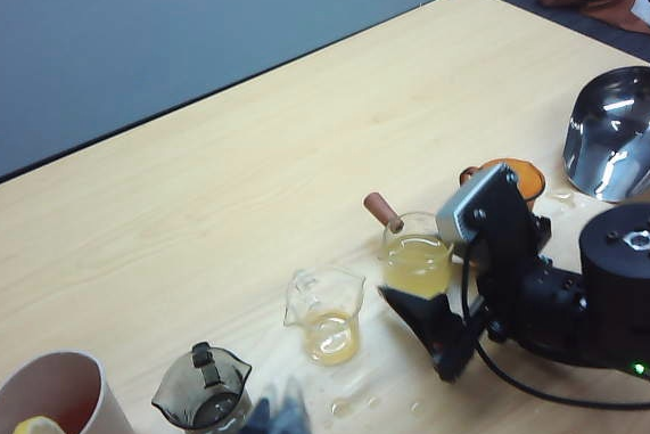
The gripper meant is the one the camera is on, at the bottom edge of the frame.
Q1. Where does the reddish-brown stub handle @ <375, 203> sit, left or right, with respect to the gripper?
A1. right

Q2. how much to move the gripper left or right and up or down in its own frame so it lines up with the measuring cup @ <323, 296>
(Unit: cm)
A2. 0.5 to the right, then 21.6 down

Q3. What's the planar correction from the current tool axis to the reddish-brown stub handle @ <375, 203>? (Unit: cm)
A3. 5.3 to the right, then 14.7 down

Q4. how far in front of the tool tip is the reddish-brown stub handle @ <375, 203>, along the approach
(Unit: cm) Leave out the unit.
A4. 36.5

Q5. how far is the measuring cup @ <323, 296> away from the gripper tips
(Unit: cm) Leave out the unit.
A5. 37.9

